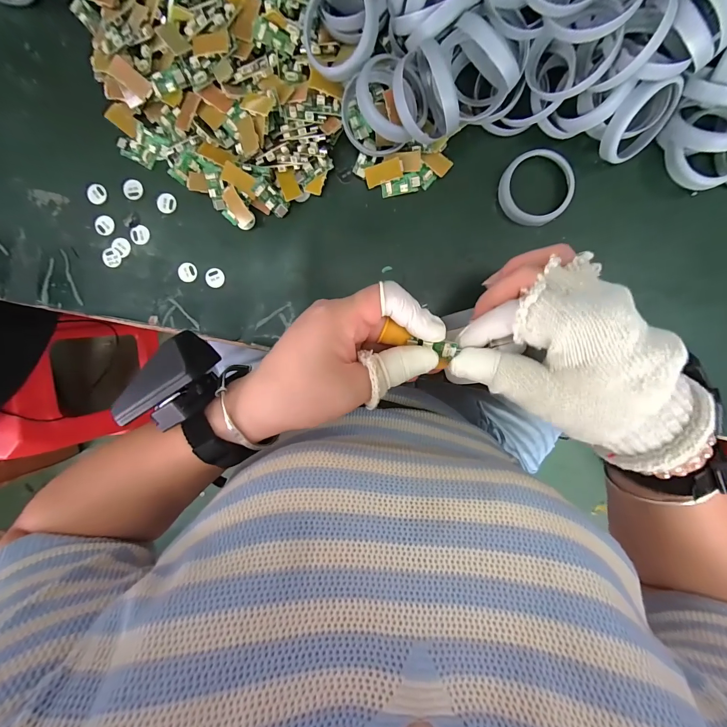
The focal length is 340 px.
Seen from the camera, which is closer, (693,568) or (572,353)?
(572,353)

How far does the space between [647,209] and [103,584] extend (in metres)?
0.489

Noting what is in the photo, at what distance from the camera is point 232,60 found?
0.280 metres

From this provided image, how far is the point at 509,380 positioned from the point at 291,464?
13.9cm

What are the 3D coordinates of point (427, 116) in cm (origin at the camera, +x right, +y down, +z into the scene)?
(5.2, -20.1, 27.8)

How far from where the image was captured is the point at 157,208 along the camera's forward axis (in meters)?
0.311

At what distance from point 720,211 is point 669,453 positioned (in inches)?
10.00

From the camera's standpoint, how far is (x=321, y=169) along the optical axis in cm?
28.2

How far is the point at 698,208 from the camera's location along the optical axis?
11.55 inches

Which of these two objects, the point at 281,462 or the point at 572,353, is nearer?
the point at 572,353

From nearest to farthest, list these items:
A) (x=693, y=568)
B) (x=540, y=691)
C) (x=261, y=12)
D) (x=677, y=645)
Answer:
1. (x=540, y=691)
2. (x=677, y=645)
3. (x=693, y=568)
4. (x=261, y=12)

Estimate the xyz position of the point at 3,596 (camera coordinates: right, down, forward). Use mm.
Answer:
(-203, 131, 192)

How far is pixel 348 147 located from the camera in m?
0.286

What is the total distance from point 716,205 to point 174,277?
477 mm

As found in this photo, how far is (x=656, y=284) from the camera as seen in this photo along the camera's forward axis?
1.043 ft

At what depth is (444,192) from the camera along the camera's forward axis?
29.6 cm

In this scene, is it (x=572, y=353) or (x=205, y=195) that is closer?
(x=572, y=353)

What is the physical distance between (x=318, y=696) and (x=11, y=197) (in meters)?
0.449

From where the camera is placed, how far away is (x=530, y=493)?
0.204m

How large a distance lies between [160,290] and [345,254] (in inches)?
6.81

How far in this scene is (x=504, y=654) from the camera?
155mm

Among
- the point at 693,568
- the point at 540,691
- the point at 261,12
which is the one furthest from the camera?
the point at 261,12

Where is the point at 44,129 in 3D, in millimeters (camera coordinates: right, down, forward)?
(-288, -211, 308)
